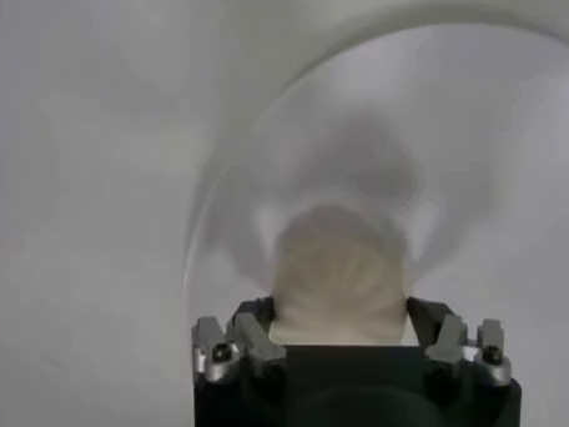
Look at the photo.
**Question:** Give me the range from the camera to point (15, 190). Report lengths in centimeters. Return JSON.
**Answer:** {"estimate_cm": 25.3}

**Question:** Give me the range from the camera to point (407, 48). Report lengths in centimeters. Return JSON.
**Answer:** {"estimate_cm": 22.2}

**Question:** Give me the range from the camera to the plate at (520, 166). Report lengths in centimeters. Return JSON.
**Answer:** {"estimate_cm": 23.8}

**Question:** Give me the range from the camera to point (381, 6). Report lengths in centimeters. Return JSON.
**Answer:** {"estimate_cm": 24.5}

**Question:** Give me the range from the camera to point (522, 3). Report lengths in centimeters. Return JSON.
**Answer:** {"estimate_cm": 24.2}

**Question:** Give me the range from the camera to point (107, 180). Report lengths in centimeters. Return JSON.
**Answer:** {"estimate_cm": 25.2}

